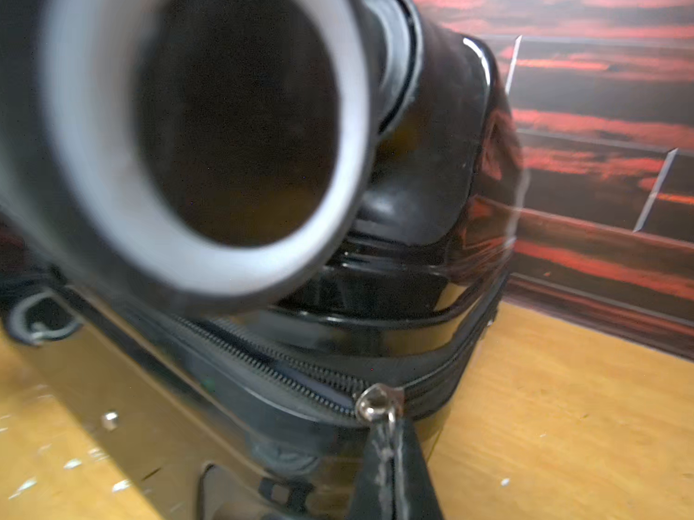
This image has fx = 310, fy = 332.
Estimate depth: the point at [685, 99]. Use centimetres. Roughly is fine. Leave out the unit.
33

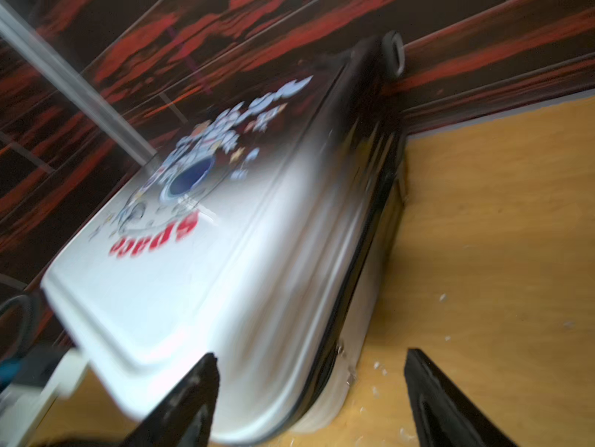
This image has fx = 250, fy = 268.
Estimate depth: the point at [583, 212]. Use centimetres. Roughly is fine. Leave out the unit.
29

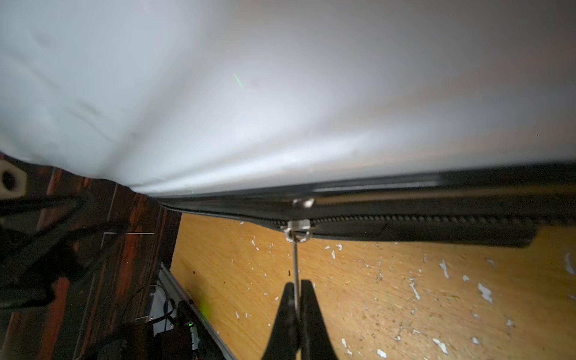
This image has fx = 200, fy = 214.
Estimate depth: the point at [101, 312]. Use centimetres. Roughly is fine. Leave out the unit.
54

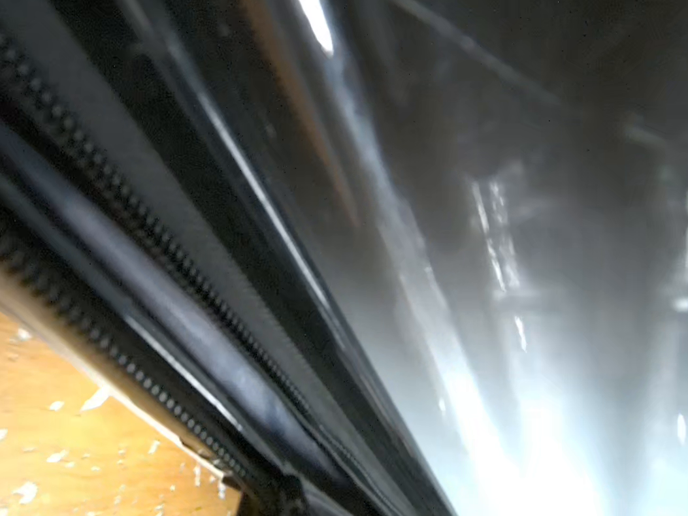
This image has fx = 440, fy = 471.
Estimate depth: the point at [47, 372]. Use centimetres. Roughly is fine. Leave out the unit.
15

